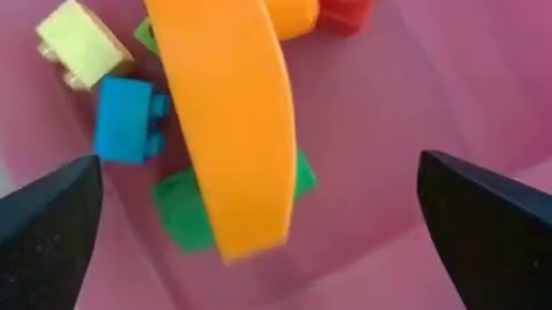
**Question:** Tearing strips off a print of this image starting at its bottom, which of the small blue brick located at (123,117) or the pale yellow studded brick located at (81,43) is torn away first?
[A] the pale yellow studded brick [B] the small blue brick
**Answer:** B

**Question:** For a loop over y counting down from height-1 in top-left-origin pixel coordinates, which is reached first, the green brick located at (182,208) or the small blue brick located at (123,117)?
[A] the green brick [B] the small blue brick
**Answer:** A

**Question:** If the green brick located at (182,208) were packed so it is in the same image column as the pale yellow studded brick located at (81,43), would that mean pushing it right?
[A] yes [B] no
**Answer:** B

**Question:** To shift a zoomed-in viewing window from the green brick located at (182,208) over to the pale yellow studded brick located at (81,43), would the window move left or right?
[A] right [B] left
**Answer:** B

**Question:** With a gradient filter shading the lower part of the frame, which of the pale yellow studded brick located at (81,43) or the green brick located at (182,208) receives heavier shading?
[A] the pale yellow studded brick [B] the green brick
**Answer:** B

